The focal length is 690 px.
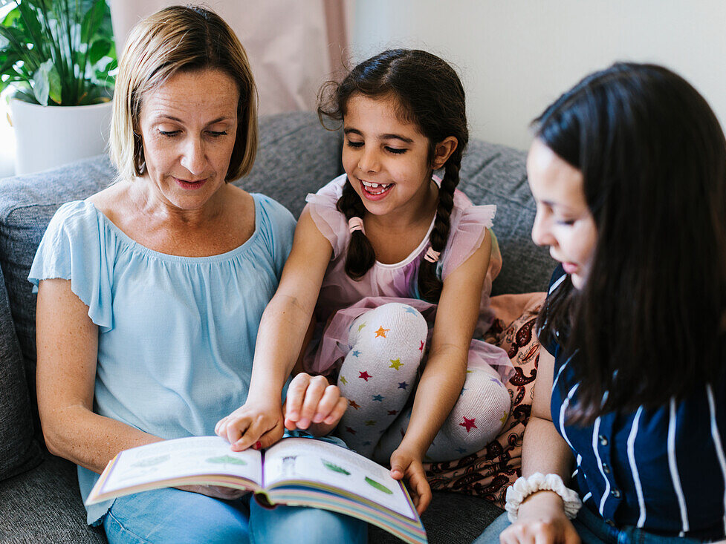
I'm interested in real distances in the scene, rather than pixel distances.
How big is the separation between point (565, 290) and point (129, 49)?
0.81 meters

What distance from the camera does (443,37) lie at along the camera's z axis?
82.3 inches

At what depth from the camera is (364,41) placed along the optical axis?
225 cm

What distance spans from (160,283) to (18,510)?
45cm

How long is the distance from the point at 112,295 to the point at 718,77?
4.84 feet

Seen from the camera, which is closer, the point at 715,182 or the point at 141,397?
the point at 715,182

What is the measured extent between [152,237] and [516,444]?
778 millimetres

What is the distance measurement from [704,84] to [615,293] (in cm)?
118

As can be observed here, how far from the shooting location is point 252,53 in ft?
6.40

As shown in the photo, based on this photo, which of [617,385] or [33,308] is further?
[33,308]

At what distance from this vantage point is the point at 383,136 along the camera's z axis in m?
1.26

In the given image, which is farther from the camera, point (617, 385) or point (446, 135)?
point (446, 135)

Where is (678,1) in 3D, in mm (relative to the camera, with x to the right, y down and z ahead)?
(764, -656, 1679)

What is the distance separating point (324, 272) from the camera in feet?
4.40

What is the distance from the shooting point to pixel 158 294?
1172mm

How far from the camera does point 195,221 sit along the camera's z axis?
1.27 meters

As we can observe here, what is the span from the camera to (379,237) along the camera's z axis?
1.43 m

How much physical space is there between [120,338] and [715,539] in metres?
0.93

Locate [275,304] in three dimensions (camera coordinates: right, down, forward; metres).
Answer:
(-0.16, 0.06, 1.22)

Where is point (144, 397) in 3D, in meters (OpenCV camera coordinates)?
(-0.37, 0.22, 1.17)

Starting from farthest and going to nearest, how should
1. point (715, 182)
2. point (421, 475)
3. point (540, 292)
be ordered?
point (540, 292) → point (421, 475) → point (715, 182)

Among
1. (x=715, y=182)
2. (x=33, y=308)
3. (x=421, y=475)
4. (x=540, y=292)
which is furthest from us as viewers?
(x=540, y=292)

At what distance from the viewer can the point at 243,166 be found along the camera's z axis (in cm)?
131
